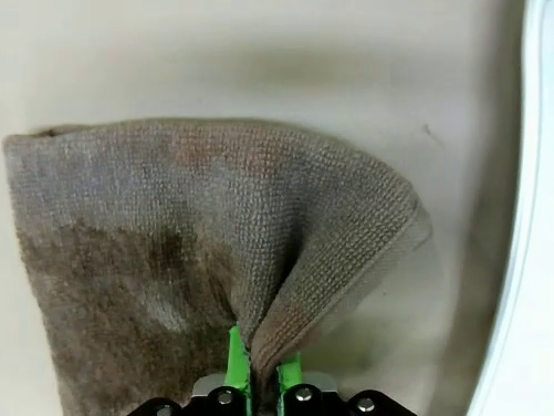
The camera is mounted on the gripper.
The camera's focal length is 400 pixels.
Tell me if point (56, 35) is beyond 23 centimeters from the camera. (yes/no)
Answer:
No.
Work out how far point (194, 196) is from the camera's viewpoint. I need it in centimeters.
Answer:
Approx. 12.2 centimeters.
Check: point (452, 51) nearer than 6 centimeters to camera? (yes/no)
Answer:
No.
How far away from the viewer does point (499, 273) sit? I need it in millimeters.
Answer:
Approx. 145 millimeters.
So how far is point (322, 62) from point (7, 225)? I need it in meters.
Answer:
Approx. 0.144 meters.
